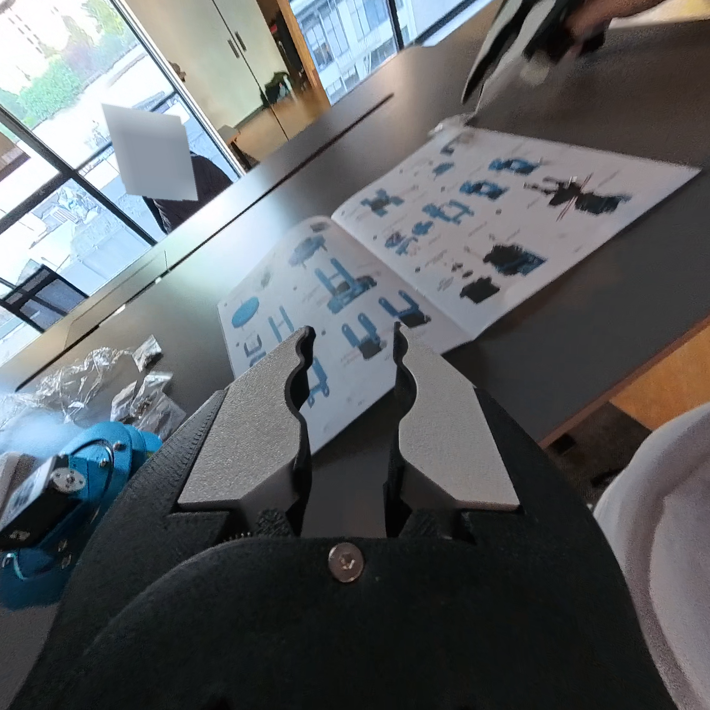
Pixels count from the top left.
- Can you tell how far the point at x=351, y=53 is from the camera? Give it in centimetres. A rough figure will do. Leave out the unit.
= 301
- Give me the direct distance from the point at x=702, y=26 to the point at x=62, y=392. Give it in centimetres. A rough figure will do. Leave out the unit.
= 88
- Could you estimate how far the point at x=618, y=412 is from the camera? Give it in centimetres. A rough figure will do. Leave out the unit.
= 107
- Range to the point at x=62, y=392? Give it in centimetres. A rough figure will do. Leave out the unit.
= 44
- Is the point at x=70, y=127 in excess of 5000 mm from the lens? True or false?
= false
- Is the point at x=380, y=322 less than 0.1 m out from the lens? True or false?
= false
